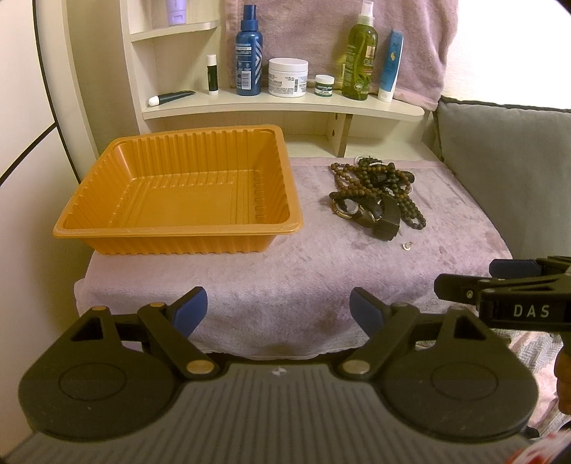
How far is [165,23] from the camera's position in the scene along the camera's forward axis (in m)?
0.32

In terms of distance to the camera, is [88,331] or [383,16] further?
[383,16]

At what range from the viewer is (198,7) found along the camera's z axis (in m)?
0.31

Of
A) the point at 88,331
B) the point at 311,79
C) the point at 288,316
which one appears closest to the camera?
the point at 88,331

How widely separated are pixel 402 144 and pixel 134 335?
58.8 cm

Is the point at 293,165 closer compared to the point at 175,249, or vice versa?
the point at 175,249

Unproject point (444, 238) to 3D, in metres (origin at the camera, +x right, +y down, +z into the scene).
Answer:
(0.233, 0.016, 0.323)

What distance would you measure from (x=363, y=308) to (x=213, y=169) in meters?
0.33

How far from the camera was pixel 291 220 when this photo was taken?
0.24m

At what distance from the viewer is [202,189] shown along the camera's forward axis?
36.5cm

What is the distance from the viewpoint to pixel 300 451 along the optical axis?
0.03 m

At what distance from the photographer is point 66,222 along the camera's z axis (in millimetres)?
232

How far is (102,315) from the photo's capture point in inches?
3.00

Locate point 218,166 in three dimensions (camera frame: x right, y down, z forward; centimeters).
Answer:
(-9.1, -9.2, 38.9)

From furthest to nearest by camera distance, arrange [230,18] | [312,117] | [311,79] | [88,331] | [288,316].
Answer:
[312,117], [311,79], [230,18], [288,316], [88,331]

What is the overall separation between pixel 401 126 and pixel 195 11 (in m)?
0.46

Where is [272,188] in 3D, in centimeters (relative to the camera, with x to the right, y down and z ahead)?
(-0.8, -4.6, 32.2)

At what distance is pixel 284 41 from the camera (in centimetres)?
36.0

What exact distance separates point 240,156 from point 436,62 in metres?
0.42

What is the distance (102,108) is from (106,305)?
404 millimetres

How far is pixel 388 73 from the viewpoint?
38.8 cm

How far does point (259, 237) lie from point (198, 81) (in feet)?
1.09
